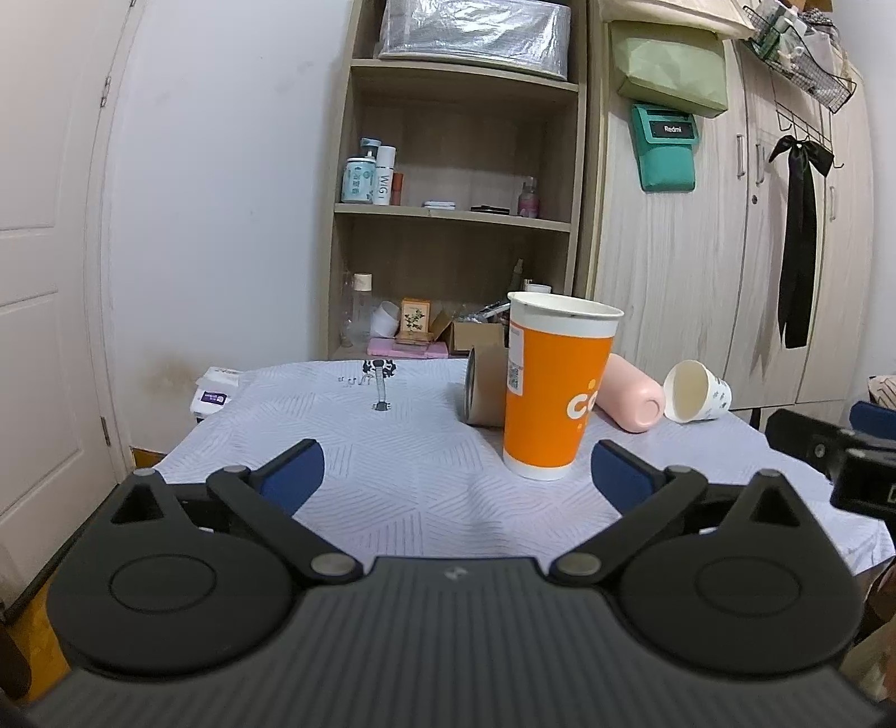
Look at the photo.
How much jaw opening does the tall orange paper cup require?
approximately 6.8 centimeters
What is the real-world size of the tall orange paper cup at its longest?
approximately 14.8 centimeters
